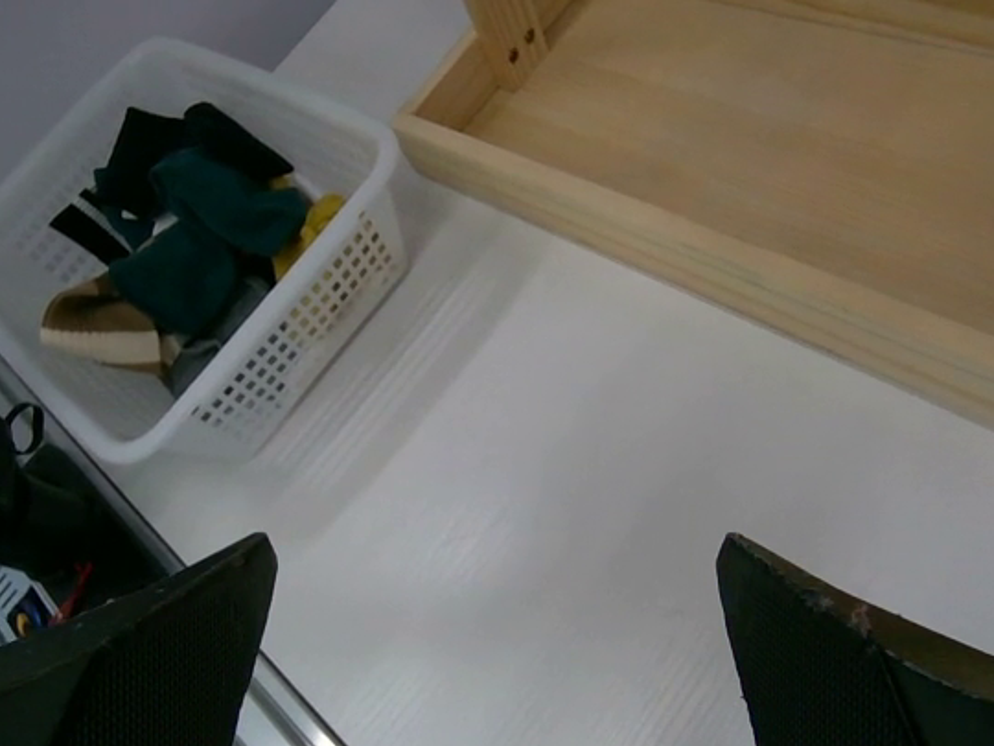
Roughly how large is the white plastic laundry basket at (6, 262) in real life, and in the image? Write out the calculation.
Physical span ≈ 26.4 cm
Opposite edges: (47, 404), (330, 103)
Span in pixels = √((330 − 47)² + (404 − 103)²) = 413 px
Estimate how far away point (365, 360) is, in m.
0.512
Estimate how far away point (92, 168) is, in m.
0.602
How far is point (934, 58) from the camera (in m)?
0.444
